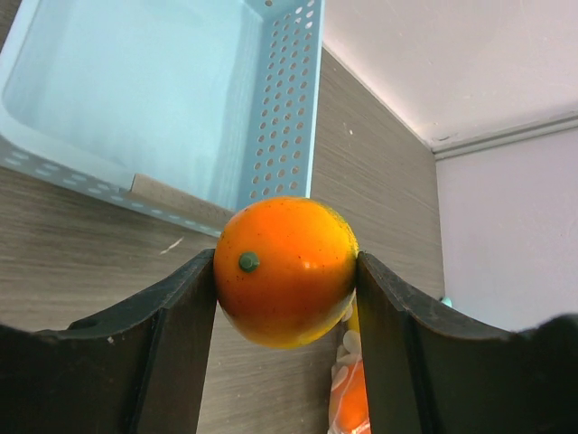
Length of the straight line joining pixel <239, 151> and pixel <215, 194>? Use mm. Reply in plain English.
Pixel <239, 151> and pixel <215, 194> are 57 mm apart.
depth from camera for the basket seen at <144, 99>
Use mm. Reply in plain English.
The basket seen at <144, 99> appears at a camera distance of 283 mm.
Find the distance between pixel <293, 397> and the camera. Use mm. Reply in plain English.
From the lens, pixel <293, 397> is about 367 mm away.
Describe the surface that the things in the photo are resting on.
They are on a flat, grey-brown surface that looks like wood grain.
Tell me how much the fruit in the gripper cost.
I can't tell its price from a photo.
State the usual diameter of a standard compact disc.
A standard compact disc is 12 centimetres across.
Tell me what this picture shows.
A dark two-fingered gripper holds an orange fruit near an empty light blue basket, with a clear bag containing something orange lying off to the side.
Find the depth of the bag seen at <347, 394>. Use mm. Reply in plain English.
Measured from the camera, the bag seen at <347, 394> is 355 mm away.
